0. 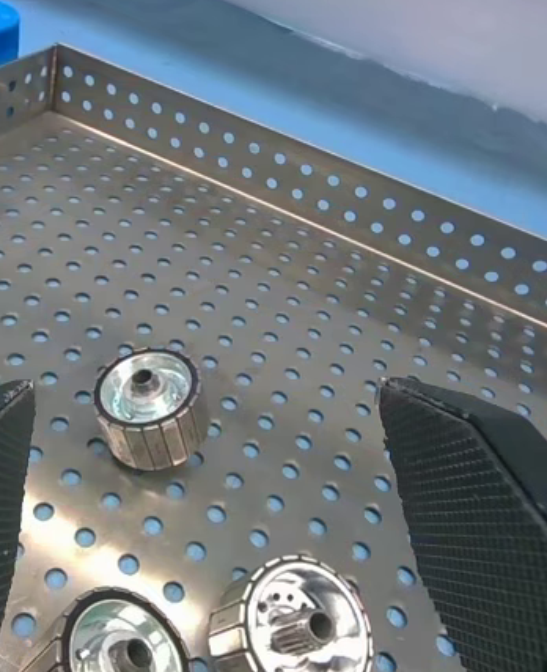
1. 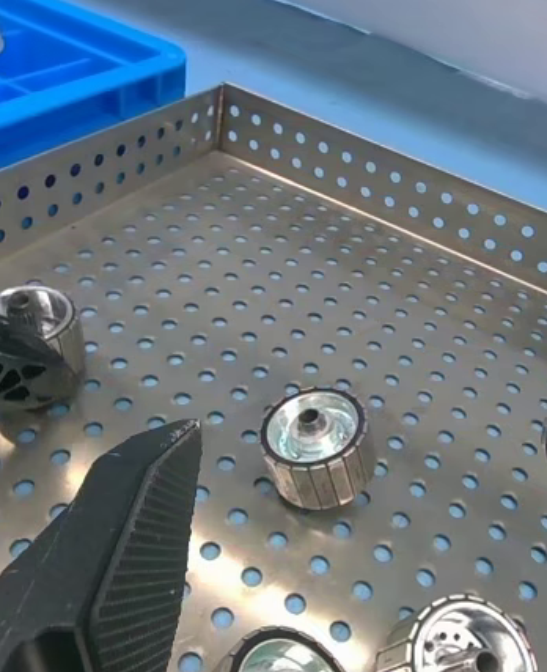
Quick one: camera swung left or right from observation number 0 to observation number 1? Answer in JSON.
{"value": "left"}
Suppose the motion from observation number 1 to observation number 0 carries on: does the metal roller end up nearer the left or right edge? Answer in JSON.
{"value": "left"}
